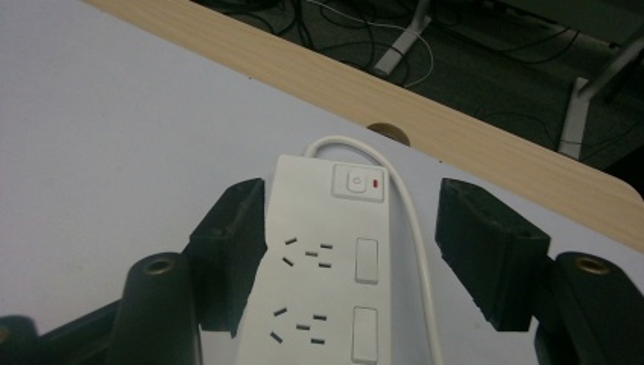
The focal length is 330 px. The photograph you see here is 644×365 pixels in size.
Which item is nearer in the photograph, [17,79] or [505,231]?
[505,231]

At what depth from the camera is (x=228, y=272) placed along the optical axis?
0.226 feet

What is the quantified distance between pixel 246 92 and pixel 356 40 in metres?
1.317

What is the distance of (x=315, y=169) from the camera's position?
248 millimetres

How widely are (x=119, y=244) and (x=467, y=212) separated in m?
0.233

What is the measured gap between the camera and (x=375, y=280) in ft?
0.665

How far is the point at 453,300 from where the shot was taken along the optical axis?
228 millimetres

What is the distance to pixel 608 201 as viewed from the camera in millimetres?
315

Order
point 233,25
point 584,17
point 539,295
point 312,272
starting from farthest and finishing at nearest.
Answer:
1. point 584,17
2. point 233,25
3. point 312,272
4. point 539,295

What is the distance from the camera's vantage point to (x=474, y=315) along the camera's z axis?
22.3 centimetres

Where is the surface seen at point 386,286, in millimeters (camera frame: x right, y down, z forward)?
(40, 64, 203)

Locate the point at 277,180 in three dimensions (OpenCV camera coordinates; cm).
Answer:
(-3.2, -0.1, 24.1)

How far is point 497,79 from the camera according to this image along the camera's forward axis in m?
1.421

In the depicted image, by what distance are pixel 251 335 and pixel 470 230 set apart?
0.145 meters

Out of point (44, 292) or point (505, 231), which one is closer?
point (505, 231)

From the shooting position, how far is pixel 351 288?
201 millimetres

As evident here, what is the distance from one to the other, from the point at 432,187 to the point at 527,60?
63.87 inches

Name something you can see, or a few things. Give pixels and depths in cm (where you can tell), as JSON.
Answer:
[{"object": "strip", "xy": [327, 257], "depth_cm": 21.1}, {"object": "main switch", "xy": [357, 183], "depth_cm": 24.1}, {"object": "cord", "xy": [413, 228]}]
